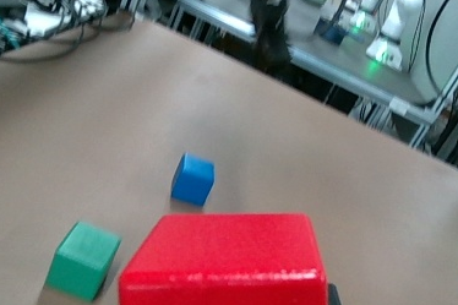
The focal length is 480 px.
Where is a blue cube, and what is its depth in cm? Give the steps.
Location: (195, 175)
Edges: (186, 201), (200, 159)
Span in the image = sqrt((200 - 186)^2 + (201 - 159)^2) = 44 px
True span ≈ 6.4 cm
Distance from the camera = focal length * true span / span in the image = 480 * 6.4 / 44 = 69.8 cm
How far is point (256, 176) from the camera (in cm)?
85.5
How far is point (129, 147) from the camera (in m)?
0.758
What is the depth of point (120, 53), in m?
1.088
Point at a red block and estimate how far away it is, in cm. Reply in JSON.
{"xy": [223, 294], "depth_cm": 11.5}
